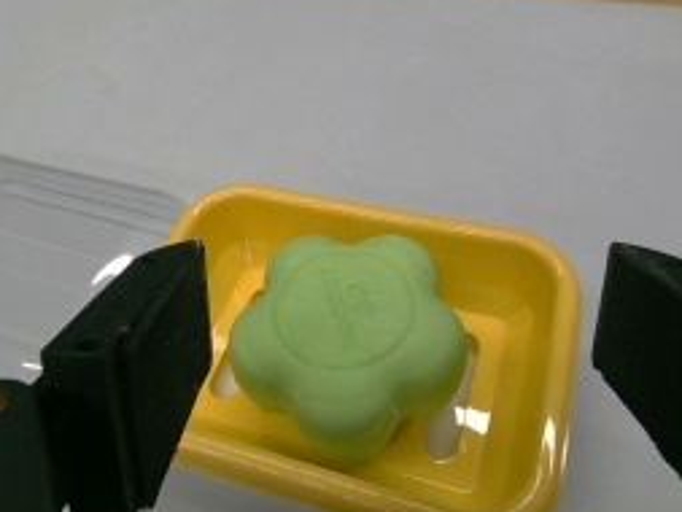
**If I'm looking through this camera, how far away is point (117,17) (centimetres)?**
About 35.4 cm.

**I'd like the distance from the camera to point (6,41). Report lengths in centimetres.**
Around 34.9 cm.

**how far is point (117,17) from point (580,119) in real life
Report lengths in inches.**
It comes to 10.7 in.

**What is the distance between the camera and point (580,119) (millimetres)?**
It's roughly 258 mm from the lens.

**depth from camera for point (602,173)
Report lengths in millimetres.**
About 238 mm.

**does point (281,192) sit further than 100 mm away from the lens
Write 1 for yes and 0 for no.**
1

